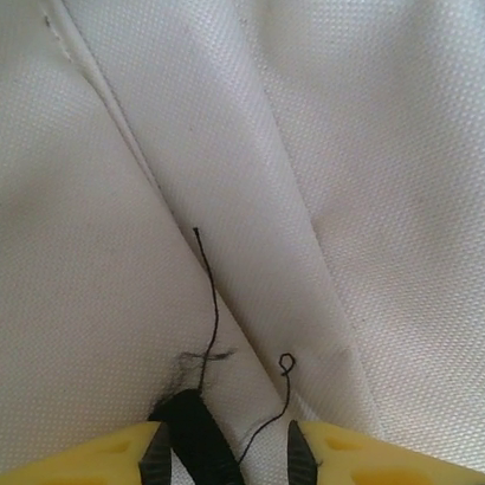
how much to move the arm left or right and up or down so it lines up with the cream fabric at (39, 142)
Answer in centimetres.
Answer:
left by 4.2, up by 5.3
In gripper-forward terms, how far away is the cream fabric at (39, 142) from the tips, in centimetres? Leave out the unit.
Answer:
3.5
